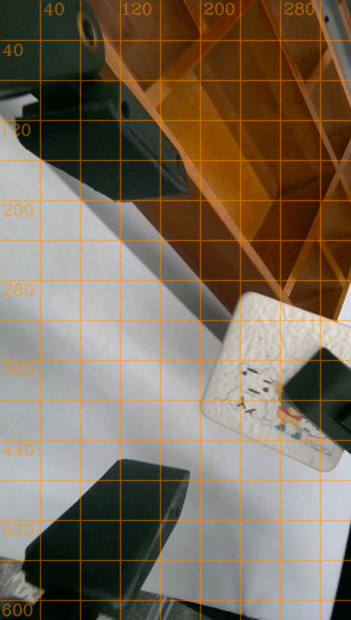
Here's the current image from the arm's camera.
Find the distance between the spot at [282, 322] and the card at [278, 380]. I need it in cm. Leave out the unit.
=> 2.3
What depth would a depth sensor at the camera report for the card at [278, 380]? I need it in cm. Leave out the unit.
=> 12.6
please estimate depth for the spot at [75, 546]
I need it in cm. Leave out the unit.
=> 7.1
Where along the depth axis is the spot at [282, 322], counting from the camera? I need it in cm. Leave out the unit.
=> 12.5
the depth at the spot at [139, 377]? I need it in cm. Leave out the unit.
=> 18.9
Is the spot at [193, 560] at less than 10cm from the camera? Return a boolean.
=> false
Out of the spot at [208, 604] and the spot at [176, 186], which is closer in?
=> spot at [176, 186]
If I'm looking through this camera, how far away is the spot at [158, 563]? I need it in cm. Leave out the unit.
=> 19.8
